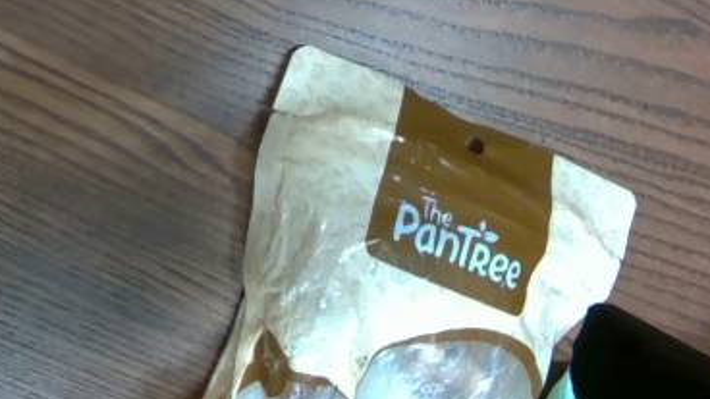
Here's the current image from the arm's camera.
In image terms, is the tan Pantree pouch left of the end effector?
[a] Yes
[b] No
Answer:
b
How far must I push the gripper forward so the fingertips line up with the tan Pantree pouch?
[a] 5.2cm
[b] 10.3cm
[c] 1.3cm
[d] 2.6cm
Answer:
b
